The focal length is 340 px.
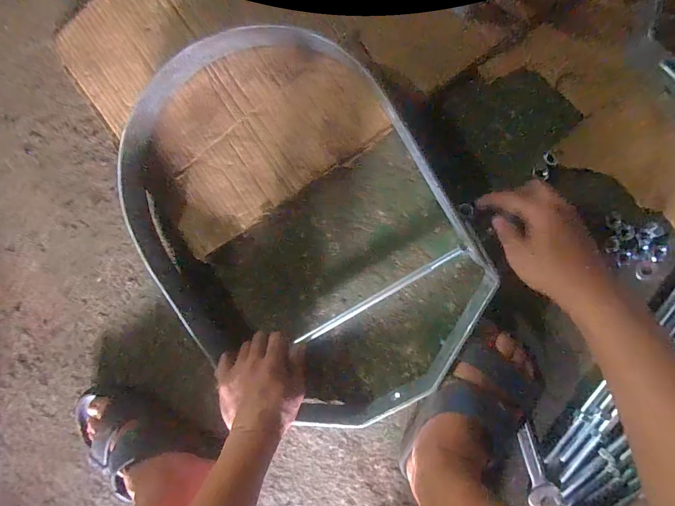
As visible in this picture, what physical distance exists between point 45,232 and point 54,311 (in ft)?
0.412

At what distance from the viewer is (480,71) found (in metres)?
0.417

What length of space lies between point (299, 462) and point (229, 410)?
16.3 cm

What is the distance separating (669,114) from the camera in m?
0.396

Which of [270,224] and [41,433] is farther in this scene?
[41,433]

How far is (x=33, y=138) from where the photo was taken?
520 millimetres

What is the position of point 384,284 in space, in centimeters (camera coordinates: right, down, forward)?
(6.4, 4.2, 45.9)

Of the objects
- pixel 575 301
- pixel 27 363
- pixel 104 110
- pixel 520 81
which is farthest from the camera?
pixel 27 363

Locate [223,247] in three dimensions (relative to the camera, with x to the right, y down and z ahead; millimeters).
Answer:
(-157, -7, 468)

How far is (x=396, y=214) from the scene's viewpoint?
17.86 inches

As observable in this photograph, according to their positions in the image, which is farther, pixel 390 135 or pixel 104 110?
pixel 104 110

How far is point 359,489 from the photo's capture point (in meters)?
0.502

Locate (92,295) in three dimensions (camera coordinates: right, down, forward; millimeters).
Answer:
(-371, 64, 517)

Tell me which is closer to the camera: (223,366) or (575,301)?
(575,301)

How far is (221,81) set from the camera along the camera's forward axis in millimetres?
446

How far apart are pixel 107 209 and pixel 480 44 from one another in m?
0.558

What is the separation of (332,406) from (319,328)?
126 mm

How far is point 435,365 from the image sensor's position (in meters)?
0.458

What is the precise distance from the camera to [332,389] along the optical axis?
1.605 ft

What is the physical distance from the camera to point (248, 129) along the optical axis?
17.71 inches

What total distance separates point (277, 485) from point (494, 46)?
67.2 cm

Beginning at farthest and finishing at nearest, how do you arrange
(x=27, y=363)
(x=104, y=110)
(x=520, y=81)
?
(x=27, y=363), (x=104, y=110), (x=520, y=81)

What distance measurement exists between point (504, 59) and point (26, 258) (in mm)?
725
